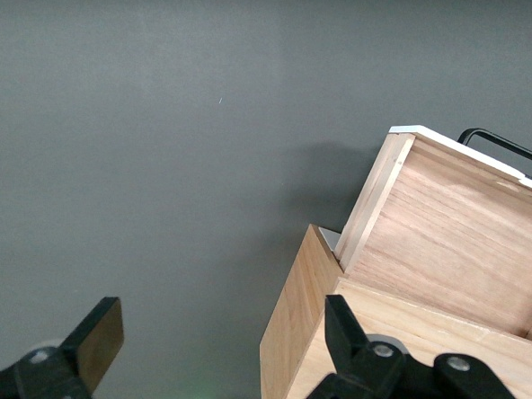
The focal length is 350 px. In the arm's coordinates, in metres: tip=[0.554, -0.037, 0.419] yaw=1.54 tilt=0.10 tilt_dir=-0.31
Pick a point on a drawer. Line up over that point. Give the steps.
Drawer: pixel (442, 228)
Going straight down, the gripper lands at: (248, 176)
Gap right in the picture ≈ 0.273 m
Gap up in the picture ≈ -0.062 m
Picture right, in the arm's axes = (cos(yaw), sin(yaw)) = (cos(1.54), sin(1.54)) = (0.031, 1.000)
Picture up, in the arm's axes = (-sin(yaw), cos(yaw)) = (-1.000, 0.031)
Move = gap right × picture right + gap up × picture up = 0.273 × (0.031, 1.000) + (-0.062) × (-1.000, 0.031) = (0.070, 0.271) m
Goal = tip + move = (0.554, -0.037) + (0.070, 0.271) = (0.624, 0.234) m
Length of the move = √(0.070² + 0.271²) = 0.280 m
Already lined up (within 0.02 m)? 0.280 ≥ 0.02, so no
